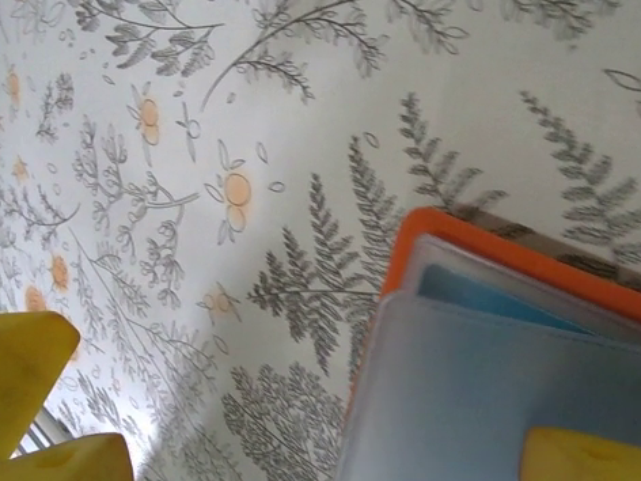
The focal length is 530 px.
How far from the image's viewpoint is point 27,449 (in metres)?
0.395

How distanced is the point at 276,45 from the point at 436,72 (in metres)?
0.055

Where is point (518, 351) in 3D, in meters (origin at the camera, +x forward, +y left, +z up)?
(0.097, -0.037, -0.020)

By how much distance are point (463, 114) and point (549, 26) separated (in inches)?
0.97

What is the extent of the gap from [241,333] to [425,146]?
10.0 centimetres

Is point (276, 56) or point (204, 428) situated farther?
point (204, 428)

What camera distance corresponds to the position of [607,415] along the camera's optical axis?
0.309 feet

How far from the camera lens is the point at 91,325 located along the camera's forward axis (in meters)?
0.280

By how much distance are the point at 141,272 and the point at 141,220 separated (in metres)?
0.024

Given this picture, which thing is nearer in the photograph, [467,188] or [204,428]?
[467,188]

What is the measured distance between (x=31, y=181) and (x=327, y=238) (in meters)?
0.223

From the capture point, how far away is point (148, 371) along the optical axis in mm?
244

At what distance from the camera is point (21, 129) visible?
299 mm

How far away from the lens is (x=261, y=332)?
0.184m

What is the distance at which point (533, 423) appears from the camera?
9.8 cm

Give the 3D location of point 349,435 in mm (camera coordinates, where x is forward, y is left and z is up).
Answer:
(133, -7, -50)

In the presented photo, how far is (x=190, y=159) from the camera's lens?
0.195 meters

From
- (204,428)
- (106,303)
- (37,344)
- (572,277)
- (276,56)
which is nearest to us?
(572,277)

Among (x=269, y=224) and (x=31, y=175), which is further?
(x=31, y=175)

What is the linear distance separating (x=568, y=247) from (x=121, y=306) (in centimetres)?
20.5

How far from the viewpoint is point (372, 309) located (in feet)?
0.489

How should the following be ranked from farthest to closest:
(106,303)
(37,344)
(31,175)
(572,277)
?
(31,175), (106,303), (37,344), (572,277)

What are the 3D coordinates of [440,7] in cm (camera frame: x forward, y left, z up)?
(12.1, -2.7, 5.3)
